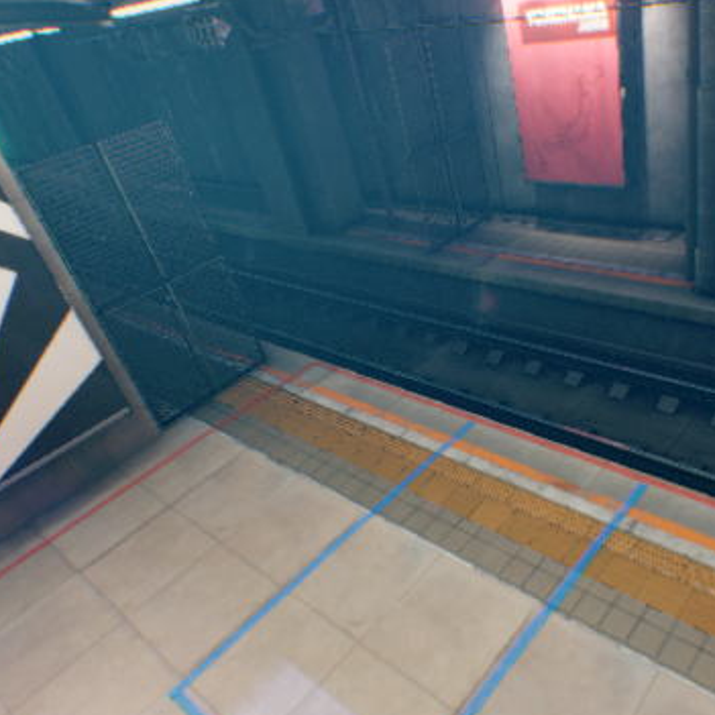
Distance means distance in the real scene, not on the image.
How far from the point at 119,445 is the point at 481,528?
693cm

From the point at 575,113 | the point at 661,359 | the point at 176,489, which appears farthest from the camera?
the point at 575,113

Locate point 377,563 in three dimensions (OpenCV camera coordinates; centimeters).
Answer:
(32, 271, 850)

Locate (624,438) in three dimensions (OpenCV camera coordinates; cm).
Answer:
(473, 145, 1081)

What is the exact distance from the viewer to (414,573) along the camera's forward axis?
8159 millimetres

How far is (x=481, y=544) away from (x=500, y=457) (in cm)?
171

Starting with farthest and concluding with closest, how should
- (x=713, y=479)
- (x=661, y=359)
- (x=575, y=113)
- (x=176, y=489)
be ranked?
(x=575, y=113) > (x=661, y=359) > (x=176, y=489) > (x=713, y=479)

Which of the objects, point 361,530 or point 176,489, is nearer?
point 361,530

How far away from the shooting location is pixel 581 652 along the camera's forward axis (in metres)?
6.53

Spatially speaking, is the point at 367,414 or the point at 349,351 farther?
the point at 349,351

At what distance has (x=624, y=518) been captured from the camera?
786cm

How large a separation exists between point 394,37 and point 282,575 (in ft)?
46.5

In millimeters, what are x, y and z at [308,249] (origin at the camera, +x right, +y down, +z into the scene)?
(-1300, -3231, 20549)

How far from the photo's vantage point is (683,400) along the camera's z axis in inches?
440

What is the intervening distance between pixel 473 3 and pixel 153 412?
11.4 meters

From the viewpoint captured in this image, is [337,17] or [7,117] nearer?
[337,17]

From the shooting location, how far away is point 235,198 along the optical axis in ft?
86.0

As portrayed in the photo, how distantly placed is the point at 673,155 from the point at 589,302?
359 cm

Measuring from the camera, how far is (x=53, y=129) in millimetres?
38033

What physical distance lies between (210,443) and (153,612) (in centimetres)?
359

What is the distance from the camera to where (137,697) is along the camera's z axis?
7.93 metres

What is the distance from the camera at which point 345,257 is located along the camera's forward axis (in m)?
19.3

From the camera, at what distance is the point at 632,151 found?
13.8 meters
